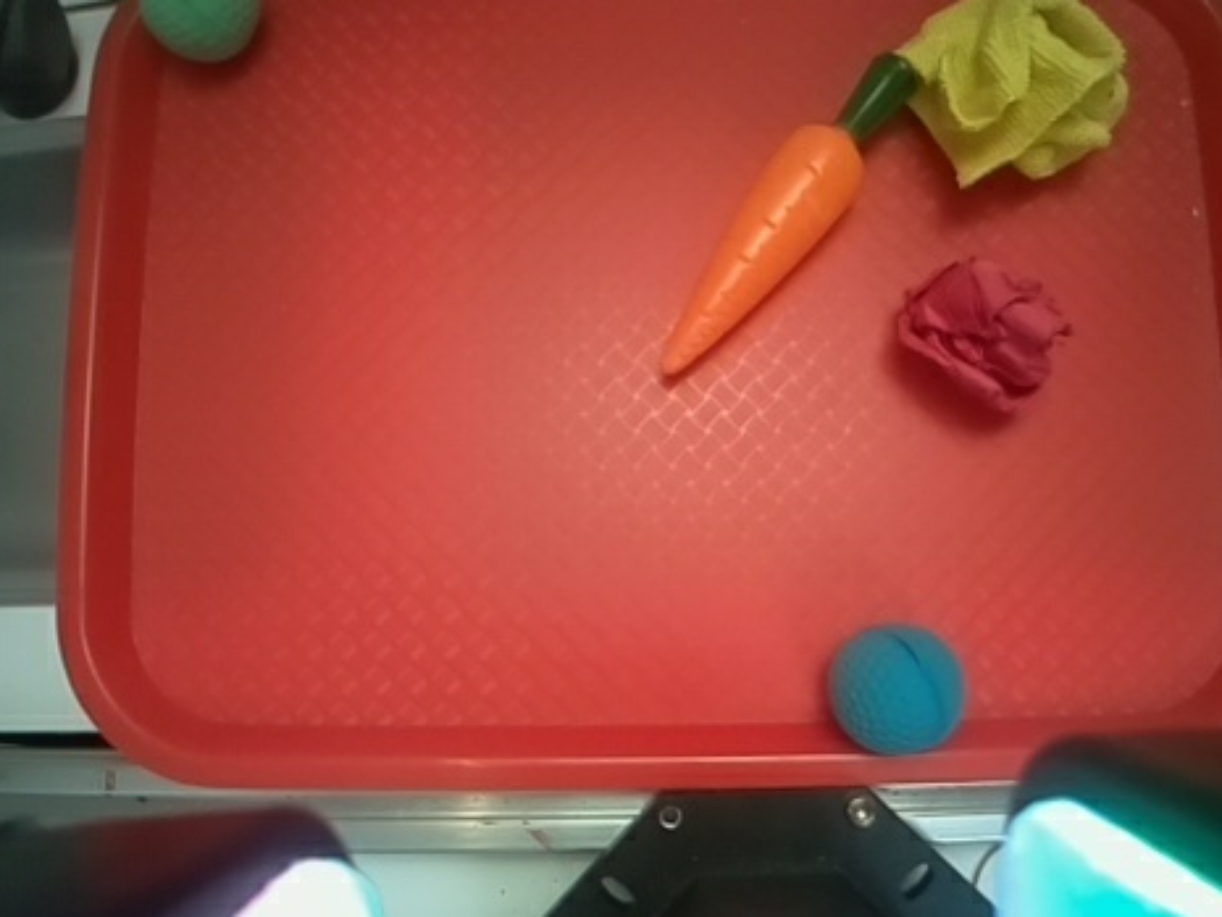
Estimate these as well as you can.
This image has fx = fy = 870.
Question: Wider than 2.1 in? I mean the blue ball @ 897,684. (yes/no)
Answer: no

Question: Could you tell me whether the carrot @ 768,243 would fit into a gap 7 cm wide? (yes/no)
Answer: yes

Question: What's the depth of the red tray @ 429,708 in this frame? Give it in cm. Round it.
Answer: approximately 29 cm

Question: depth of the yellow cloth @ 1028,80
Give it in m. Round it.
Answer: approximately 0.26 m

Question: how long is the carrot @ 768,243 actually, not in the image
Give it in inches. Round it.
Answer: approximately 5 in

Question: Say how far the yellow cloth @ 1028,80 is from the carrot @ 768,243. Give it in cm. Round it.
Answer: approximately 9 cm

